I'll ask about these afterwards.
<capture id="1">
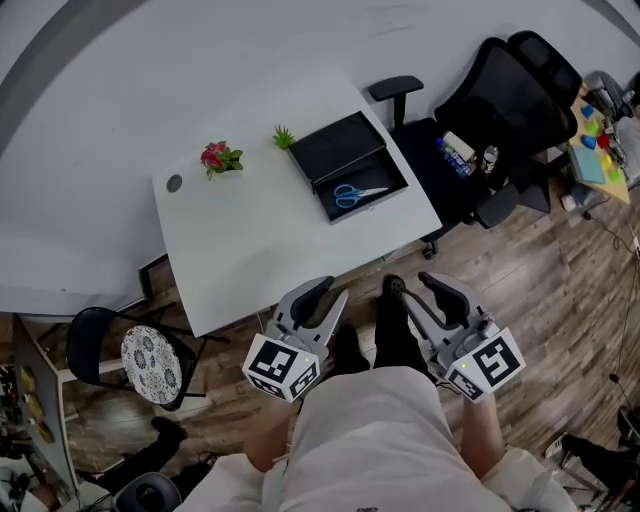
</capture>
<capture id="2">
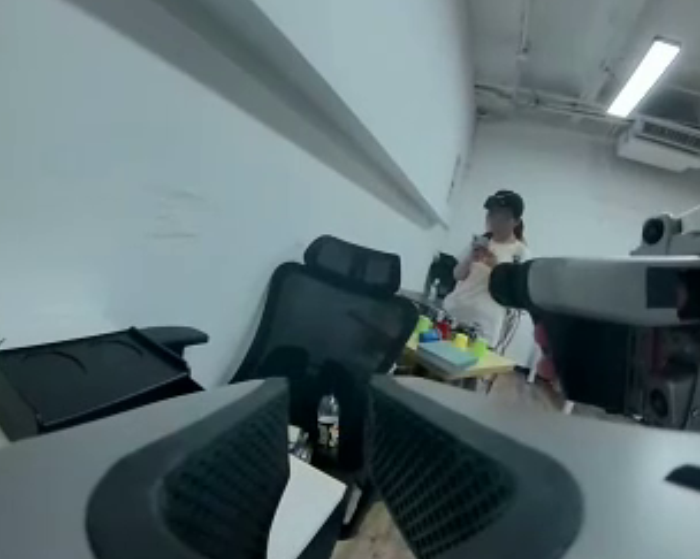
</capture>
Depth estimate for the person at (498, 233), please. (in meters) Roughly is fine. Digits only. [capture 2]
1.7
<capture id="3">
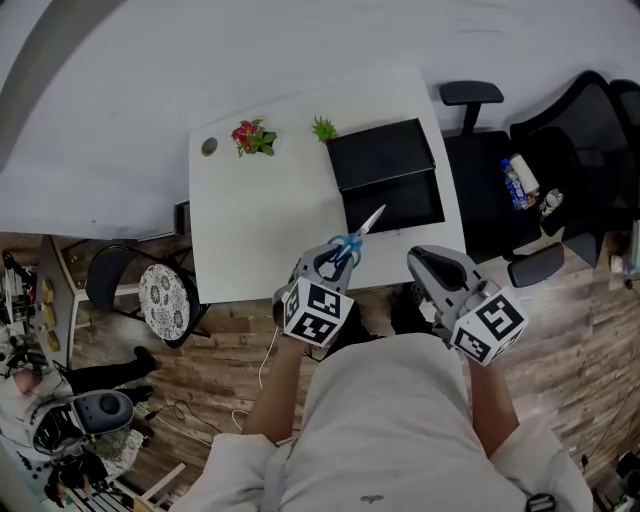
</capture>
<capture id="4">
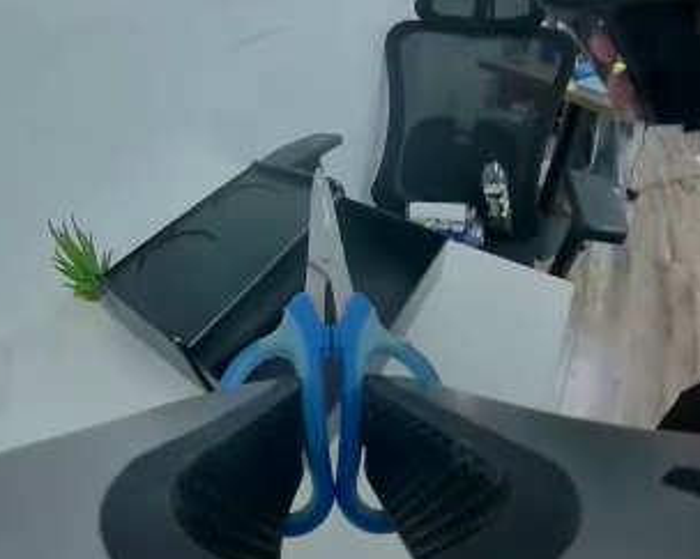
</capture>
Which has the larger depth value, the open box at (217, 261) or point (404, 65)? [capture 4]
point (404, 65)
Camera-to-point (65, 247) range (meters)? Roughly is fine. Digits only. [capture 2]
0.5
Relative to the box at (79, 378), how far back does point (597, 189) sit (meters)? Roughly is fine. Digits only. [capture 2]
3.5
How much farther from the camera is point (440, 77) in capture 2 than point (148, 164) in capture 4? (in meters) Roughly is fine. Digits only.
1.5
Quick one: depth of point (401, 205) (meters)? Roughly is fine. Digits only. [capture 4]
1.0
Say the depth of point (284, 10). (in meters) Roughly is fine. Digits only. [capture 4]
0.5
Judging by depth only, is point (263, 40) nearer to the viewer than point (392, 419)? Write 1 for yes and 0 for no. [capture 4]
0
